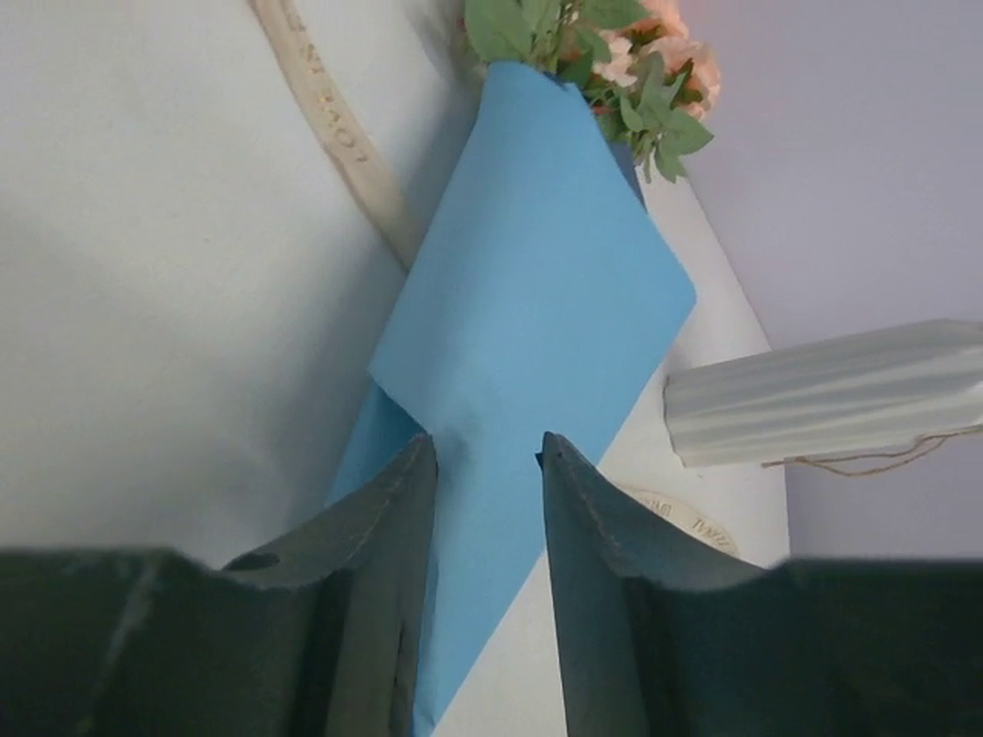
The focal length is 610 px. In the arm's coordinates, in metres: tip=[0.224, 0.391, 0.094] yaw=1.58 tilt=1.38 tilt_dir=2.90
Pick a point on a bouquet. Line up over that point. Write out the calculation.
Bouquet: at (665, 95)
Where the gripper would land: (287, 480)
Offset right in the picture ≈ 0.225 m
Offset up in the picture ≈ 0.302 m
Picture right, in the arm's axes = (cos(yaw), sin(yaw)) = (cos(1.58), sin(1.58)) = (-0.009, 1.000)
Picture up, in the arm's axes = (-sin(yaw), cos(yaw)) = (-1.000, -0.009)
Move = offset right * picture right + offset up * picture up = 0.225 * (-0.009, 1.000) + 0.302 * (-1.000, -0.009) = (-0.304, 0.222) m
Goal = tip + move = (0.224, 0.391) + (-0.304, 0.222) = (-0.080, 0.613) m
Length of the move = sqrt((-0.304)^2 + 0.222^2) = 0.376 m
Lined up before moving (within 0.02 m)? 0.376 >= 0.02, so no
